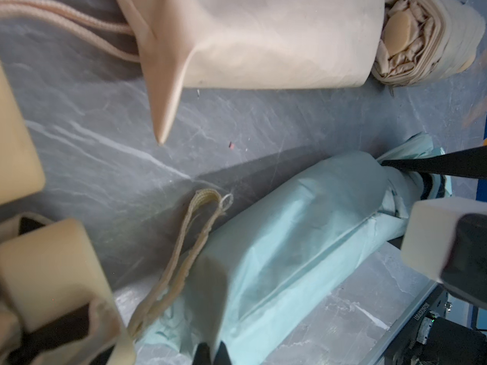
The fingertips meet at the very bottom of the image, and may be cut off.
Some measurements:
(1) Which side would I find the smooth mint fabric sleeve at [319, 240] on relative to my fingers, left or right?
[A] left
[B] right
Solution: B
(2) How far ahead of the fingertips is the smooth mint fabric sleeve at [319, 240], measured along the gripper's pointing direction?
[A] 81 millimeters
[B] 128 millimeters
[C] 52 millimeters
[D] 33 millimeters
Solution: C
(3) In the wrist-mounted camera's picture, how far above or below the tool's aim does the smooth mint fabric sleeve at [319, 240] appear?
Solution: 14 millimeters up
